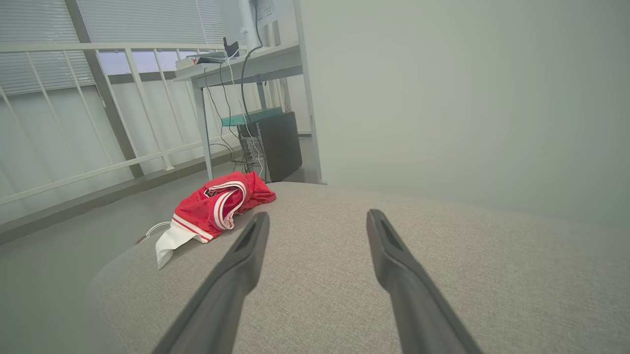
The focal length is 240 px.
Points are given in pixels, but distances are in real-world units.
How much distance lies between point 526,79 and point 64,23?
9.063ft

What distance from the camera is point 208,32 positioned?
8.101ft

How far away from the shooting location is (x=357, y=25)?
689mm

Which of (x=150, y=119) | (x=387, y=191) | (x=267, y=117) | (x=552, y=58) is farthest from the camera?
(x=150, y=119)

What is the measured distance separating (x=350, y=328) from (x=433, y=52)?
0.673 meters

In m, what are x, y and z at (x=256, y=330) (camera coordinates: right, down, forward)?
(-0.061, 0.139, 0.252)

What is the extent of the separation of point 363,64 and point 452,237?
1.958 feet

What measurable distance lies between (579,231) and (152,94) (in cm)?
273.5

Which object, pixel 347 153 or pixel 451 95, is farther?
pixel 347 153

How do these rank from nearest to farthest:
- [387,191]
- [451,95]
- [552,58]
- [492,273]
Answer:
[492,273]
[552,58]
[451,95]
[387,191]

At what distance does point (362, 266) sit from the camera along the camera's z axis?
11.91 inches

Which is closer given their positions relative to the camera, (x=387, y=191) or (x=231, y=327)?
(x=231, y=327)

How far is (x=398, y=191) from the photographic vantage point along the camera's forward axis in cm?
81.7

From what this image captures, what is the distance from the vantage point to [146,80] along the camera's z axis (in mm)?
2079

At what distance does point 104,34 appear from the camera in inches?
72.20

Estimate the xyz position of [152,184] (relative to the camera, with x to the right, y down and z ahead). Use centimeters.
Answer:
(-149.5, -12.0, 222.9)

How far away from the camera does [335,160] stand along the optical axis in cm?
93.3

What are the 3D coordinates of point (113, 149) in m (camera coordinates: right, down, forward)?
(-1.702, -0.412, 2.025)

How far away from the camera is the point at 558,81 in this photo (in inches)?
19.17

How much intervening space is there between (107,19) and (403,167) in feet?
8.398

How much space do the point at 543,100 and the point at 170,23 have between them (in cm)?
284.8

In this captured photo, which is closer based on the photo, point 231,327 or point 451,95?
point 231,327

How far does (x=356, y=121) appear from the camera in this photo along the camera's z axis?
81.0 cm
